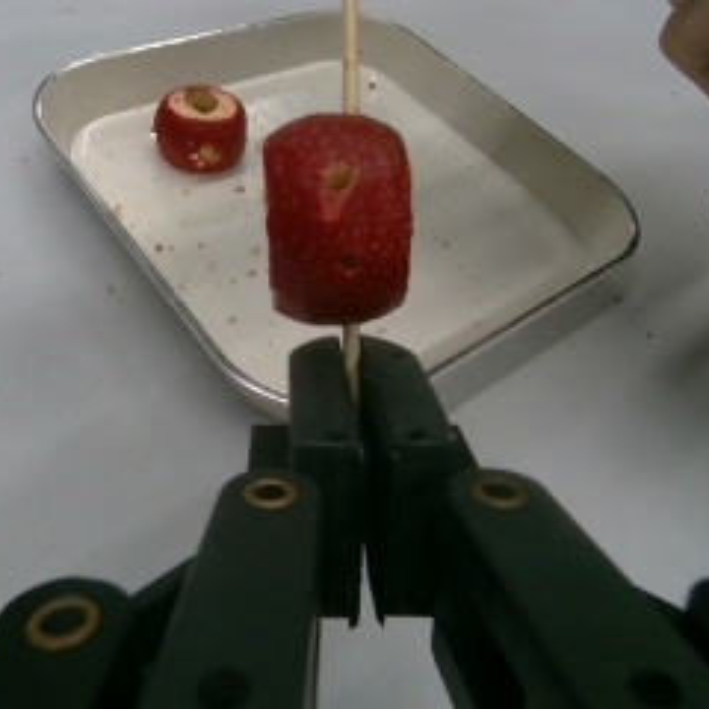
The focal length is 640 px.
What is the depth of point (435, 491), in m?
0.073
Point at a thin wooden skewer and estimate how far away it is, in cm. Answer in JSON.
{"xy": [353, 347], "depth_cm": 9.4}
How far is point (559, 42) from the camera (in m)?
0.308
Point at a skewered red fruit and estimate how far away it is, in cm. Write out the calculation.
Position in the image: (335, 155)
Endpoints: (334, 116), (344, 322)
Apparent span = sqrt((344 - 334)^2 + (322 - 116)^2) = 206 px
Real span ≈ 2.7 cm
Distance = focal length * real span / apparent span = 640 * 2.7 / 206 = 8.4 cm
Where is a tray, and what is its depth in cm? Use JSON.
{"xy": [527, 223], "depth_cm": 21.5}
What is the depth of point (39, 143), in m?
0.207
